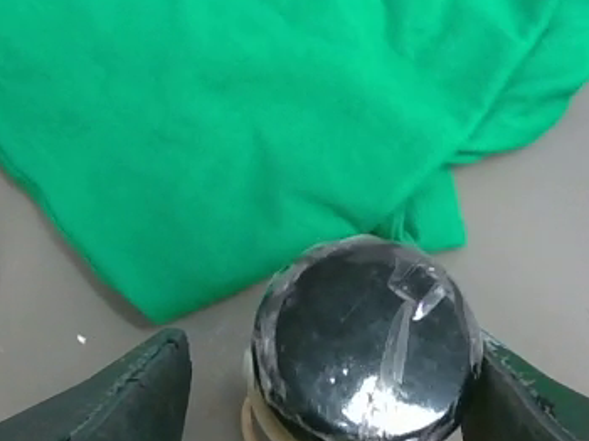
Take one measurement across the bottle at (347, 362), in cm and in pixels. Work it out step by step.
Real size ≈ 3.8 cm
Edges: (253, 338), (465, 394)
Size in pixels = √((465 − 253)² + (394 − 338)²) = 219 px
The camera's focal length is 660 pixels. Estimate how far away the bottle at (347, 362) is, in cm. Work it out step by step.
Distance from the camera = focal length × real size ÷ size in pixels = 660 × 3.8 ÷ 219 = 11.5 cm
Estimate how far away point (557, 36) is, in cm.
26.5
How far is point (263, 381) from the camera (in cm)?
11.4
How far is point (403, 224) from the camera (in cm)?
23.0
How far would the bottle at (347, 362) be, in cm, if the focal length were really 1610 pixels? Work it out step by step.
Distance from the camera = focal length × real size ÷ size in pixels = 1610 × 3.8 ÷ 219 = 27.9 cm
